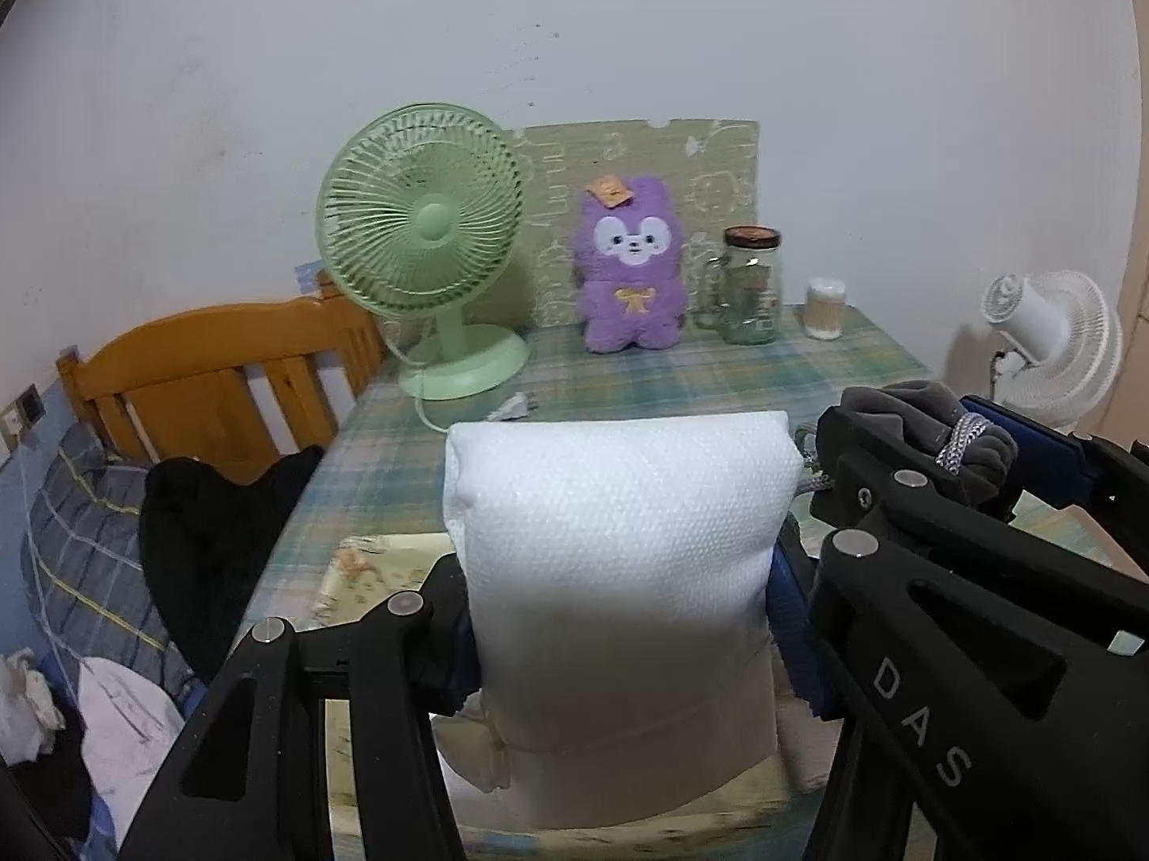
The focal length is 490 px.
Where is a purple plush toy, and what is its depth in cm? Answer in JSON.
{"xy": [626, 249], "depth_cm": 56.9}
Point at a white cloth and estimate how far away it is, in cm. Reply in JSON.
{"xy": [612, 550], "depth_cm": 7.8}
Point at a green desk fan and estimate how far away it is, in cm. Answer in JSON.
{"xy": [418, 213], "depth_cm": 39.4}
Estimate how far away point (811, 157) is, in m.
0.615
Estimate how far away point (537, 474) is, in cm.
8.0
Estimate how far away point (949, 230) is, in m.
0.690
